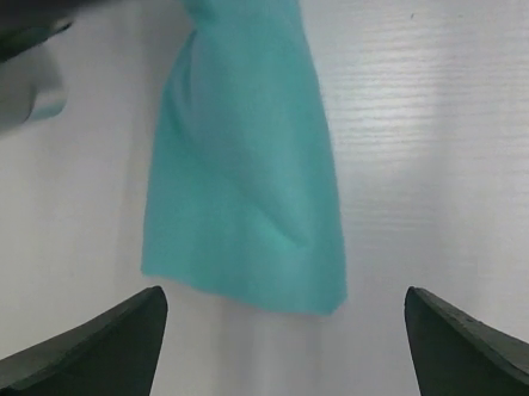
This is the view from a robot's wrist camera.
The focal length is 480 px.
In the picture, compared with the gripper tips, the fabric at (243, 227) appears higher.
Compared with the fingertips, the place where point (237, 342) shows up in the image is lower.
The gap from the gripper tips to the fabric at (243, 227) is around 11cm.
